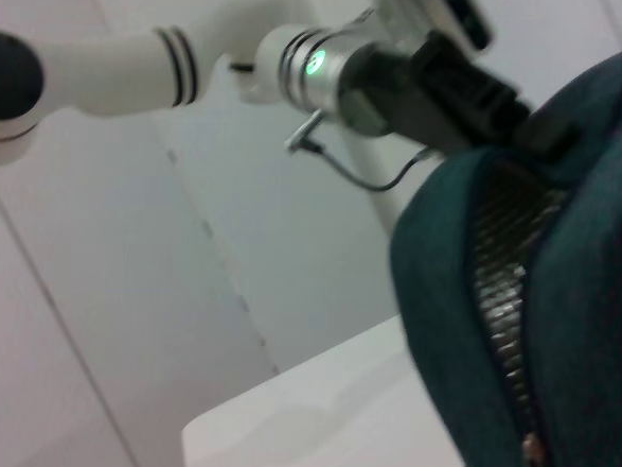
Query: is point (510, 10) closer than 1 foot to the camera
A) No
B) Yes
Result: A
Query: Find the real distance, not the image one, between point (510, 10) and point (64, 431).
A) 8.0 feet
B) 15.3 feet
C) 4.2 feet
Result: C
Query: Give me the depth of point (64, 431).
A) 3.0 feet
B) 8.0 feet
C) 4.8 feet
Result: C
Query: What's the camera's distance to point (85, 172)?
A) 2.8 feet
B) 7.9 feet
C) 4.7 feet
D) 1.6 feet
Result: C
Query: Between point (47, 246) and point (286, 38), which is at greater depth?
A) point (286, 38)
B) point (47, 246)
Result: B
